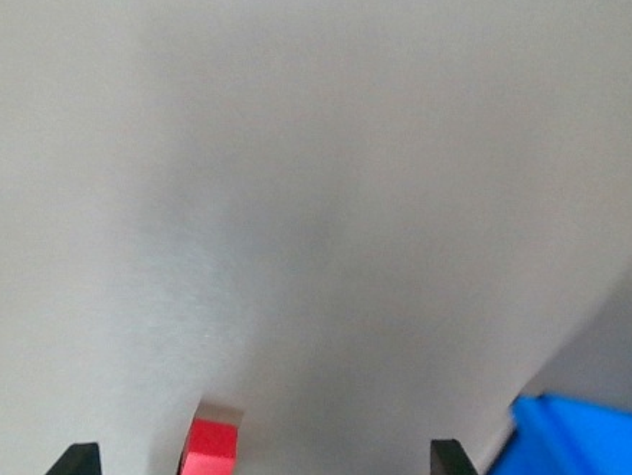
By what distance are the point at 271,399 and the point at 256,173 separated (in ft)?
0.61

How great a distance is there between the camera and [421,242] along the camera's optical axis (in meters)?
0.38

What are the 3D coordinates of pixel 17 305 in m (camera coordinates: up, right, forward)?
(-0.047, -0.205, 0.375)

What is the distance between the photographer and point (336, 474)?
0.47 meters

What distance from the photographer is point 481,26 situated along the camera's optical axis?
12.56 inches

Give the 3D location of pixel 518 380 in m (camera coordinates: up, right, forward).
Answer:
(-0.114, 0.161, 0.441)

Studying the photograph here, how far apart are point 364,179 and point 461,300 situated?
12.0 centimetres

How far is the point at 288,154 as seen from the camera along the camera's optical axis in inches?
13.52

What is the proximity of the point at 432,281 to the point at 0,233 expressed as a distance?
0.29 metres

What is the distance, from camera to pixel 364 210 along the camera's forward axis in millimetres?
365

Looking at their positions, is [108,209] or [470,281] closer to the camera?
[108,209]

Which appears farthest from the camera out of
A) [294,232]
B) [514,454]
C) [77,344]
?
[514,454]

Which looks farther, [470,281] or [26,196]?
[470,281]

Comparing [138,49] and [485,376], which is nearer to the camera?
[138,49]

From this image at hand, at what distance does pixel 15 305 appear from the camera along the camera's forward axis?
1.229ft

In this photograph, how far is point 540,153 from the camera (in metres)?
0.36

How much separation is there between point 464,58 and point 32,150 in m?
0.26

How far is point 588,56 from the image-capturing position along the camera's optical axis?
0.33 metres

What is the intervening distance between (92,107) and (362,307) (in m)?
0.22

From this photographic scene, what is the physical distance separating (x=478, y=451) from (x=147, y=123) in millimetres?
375

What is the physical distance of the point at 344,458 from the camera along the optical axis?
1.526 feet

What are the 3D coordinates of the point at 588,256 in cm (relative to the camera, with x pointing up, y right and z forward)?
(-1.4, 19.1, 39.5)

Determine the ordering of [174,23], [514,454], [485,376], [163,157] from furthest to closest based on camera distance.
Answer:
[514,454] > [485,376] > [163,157] > [174,23]
